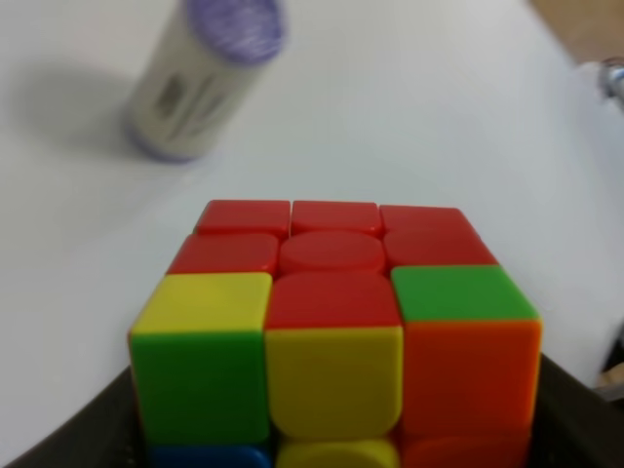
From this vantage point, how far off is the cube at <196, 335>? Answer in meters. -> 0.08 m
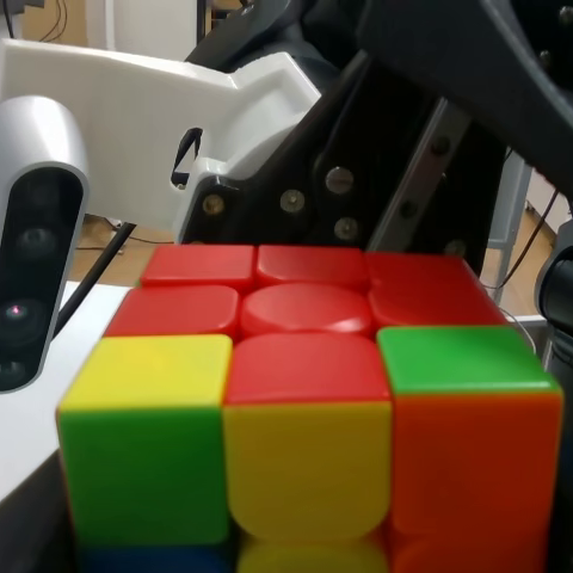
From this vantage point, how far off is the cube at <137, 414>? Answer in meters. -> 0.08 m
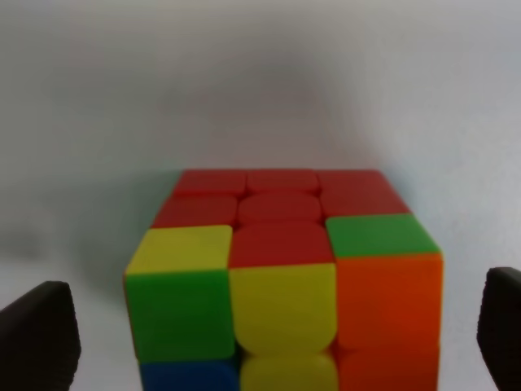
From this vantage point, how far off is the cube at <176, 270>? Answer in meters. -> 0.08 m
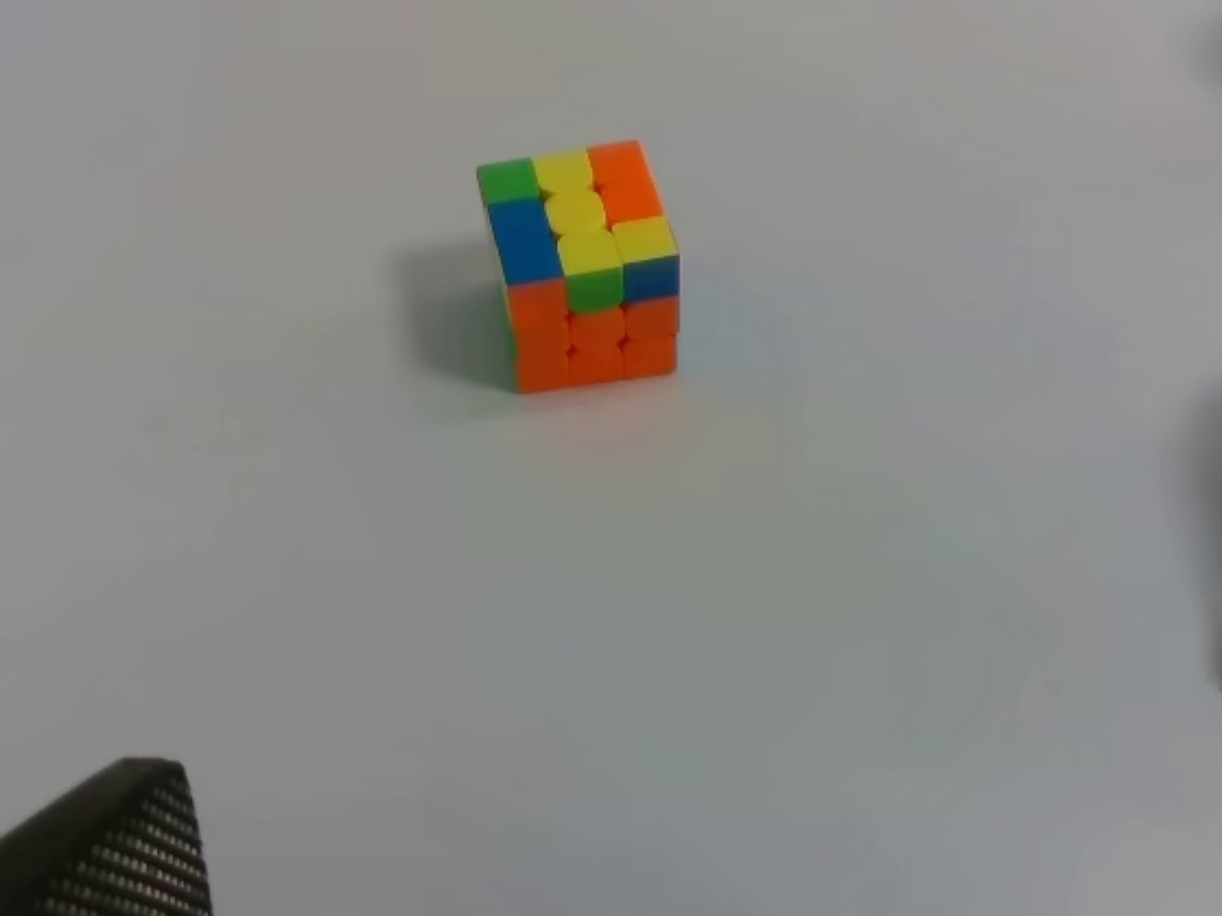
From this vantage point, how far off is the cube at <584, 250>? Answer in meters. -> 0.42 m
